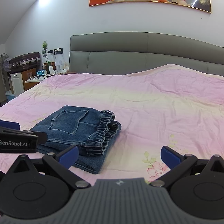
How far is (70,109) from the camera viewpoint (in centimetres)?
50.7

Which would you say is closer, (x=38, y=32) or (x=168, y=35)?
(x=168, y=35)

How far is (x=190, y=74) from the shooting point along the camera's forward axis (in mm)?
845

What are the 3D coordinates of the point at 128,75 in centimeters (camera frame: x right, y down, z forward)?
(14.6, -33.6, 114.6)

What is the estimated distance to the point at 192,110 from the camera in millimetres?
565

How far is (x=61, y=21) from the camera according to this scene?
136.9cm

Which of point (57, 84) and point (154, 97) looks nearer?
point (154, 97)

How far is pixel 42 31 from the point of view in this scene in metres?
1.503

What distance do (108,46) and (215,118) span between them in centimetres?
118.0

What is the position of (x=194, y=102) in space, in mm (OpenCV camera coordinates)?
(479, -59, 633)

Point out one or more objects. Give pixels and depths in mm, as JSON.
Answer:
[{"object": "bedspread", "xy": [173, 107], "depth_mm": 597}]

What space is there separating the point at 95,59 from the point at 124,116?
0.956m

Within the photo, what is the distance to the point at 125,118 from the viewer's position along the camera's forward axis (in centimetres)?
53.1

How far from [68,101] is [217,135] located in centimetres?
75.7

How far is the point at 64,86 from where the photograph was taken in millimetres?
907

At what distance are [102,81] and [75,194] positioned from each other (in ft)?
2.999

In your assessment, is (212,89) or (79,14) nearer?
(212,89)

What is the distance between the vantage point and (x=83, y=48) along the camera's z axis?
1.327 metres
